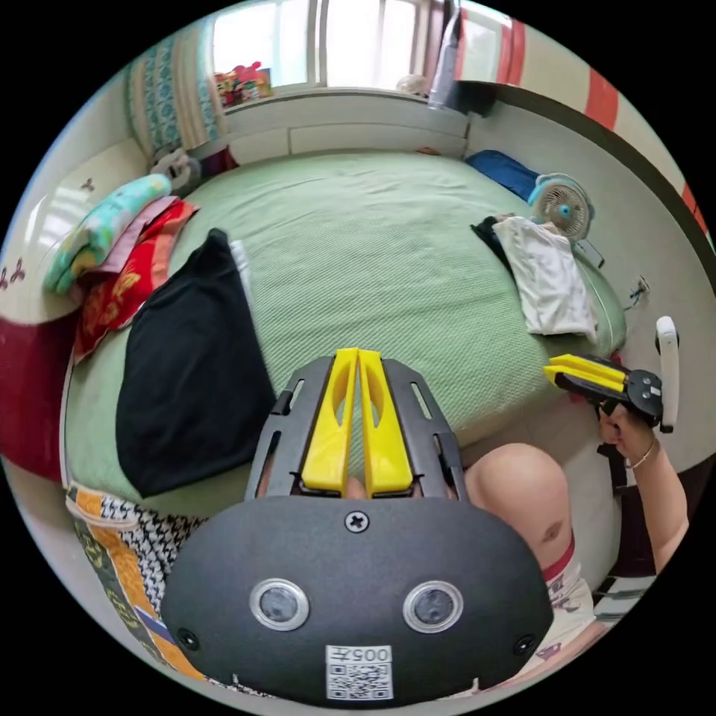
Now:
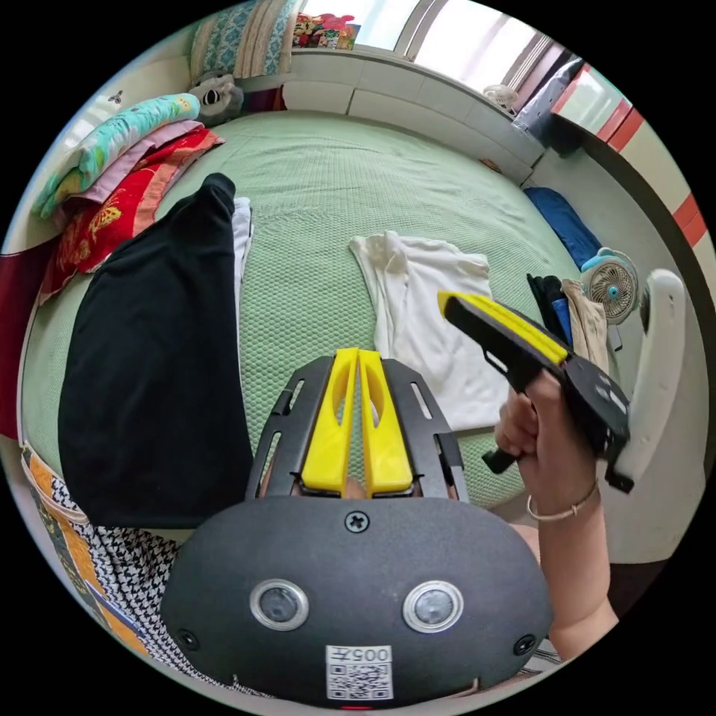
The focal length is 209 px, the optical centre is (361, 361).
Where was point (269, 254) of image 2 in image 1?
[263, 273]
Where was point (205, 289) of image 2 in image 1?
[228, 294]
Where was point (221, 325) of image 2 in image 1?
[242, 310]
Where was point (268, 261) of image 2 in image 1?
[263, 277]
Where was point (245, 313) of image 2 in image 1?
[256, 311]
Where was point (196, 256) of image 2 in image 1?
[217, 279]
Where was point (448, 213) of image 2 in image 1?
[389, 205]
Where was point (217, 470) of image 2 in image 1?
[251, 404]
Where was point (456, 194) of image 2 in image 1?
[395, 188]
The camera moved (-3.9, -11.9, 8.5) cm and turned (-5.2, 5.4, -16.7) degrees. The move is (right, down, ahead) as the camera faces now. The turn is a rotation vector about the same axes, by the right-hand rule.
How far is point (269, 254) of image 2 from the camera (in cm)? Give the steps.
Match in image 1: (263, 273)
Lens distortion: too large to triangulate
Depth ≈ 26.6 cm
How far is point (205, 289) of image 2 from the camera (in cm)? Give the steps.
Match in image 1: (228, 294)
Lens distortion: too large to triangulate
Depth ≈ 16.4 cm
